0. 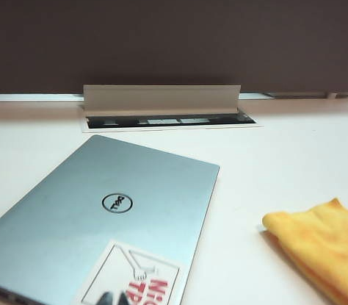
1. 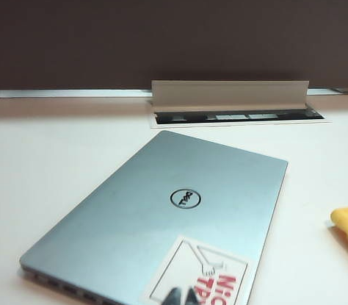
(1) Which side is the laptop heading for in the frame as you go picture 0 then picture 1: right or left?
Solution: right
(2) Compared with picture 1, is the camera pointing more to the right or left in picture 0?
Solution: right
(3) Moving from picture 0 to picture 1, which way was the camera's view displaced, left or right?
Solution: left
